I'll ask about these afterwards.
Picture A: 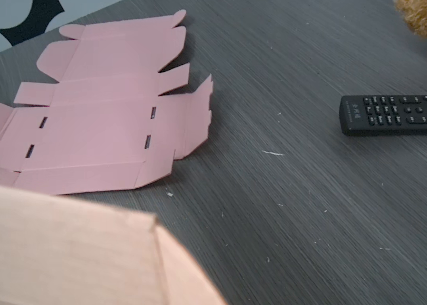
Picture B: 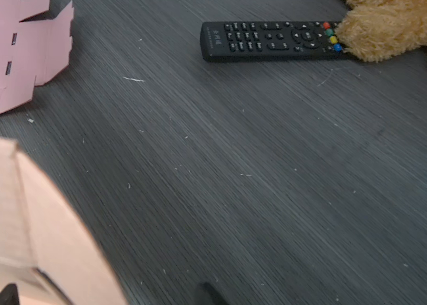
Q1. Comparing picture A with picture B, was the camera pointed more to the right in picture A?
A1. No.

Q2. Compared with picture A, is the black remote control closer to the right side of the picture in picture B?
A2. No.

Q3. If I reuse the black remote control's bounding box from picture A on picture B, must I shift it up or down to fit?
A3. Up.

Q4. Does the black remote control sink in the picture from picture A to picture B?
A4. No.

